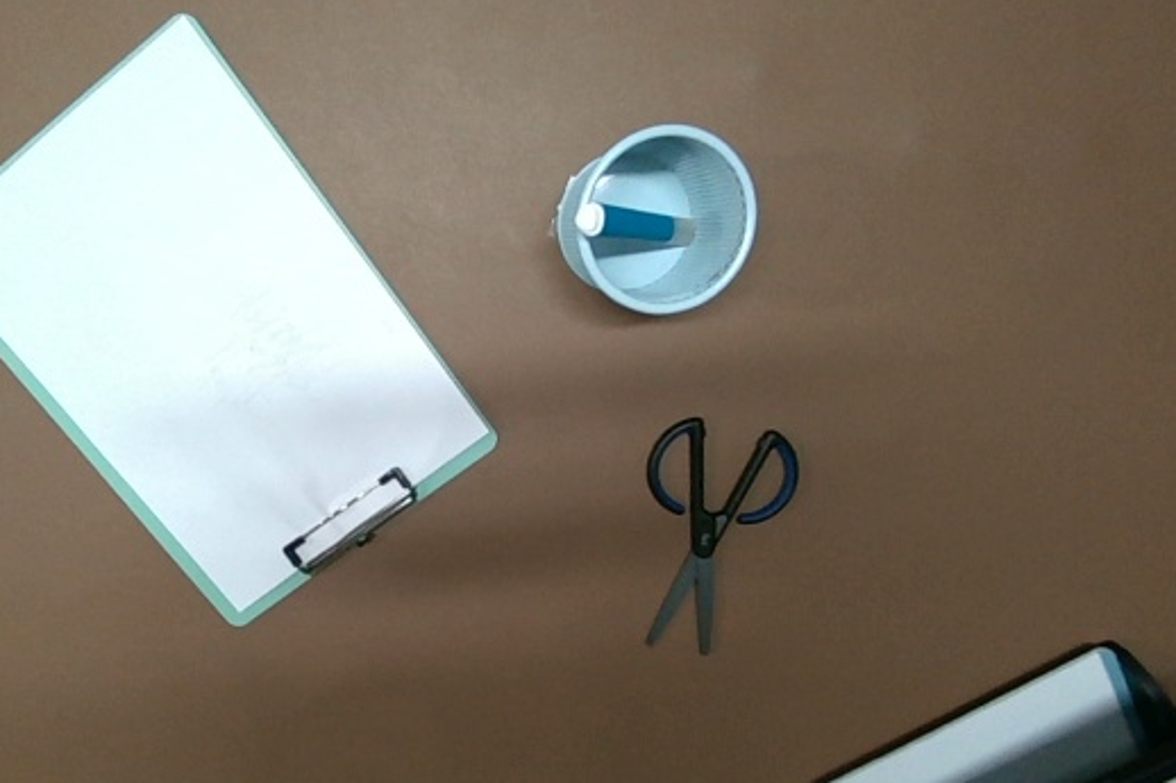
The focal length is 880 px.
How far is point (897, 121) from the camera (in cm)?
51.3
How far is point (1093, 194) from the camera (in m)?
0.525
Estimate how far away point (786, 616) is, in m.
0.600
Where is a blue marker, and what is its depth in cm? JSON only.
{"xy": [602, 221], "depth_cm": 41.8}
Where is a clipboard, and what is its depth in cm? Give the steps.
Location: (160, 271)
Endpoints: (46, 127), (358, 543)
Size in the image = sqrt((358 - 46)**2 + (543 - 127)**2) = 520 px
Actual size ~ 30.9 cm
Depth = focal length * actual size / size in the image = 880 * 30.9 / 520 = 52.3 cm
